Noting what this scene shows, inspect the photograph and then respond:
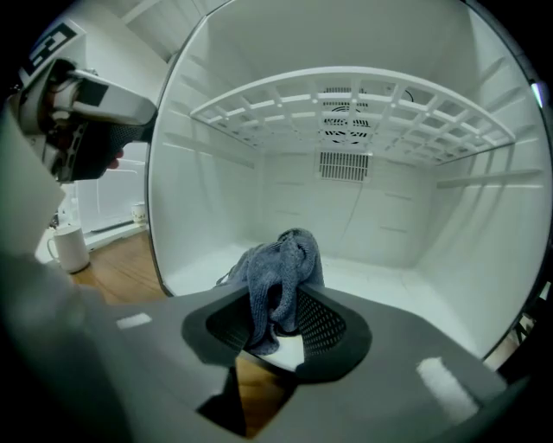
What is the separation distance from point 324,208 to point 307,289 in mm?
183

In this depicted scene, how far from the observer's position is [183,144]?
12.3cm

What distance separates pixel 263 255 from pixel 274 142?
0.204 metres

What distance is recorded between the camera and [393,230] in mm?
196

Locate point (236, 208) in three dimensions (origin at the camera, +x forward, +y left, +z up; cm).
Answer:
(23.7, 8.1, 1.8)

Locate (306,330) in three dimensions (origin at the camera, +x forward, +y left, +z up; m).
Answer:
(0.082, -0.021, -0.088)

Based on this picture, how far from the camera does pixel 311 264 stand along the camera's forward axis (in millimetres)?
102

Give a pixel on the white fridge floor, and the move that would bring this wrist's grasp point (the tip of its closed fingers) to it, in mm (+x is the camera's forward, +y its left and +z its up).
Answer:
(390, 281), offset (48, -178, -45)

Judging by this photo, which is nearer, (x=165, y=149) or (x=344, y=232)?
(x=165, y=149)

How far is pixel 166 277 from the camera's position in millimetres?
127

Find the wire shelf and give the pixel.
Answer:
(346, 107)

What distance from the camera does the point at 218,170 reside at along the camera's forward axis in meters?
0.182

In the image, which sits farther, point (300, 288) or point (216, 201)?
point (216, 201)

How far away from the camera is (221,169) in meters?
0.187

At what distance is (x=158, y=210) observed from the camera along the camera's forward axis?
0.373 feet

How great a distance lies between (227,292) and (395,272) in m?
0.259

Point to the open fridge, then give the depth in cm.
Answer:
(216, 182), 18.4 cm

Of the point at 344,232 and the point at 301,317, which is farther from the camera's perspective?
the point at 344,232

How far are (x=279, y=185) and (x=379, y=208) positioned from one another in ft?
0.657

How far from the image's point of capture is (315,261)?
0.105 metres
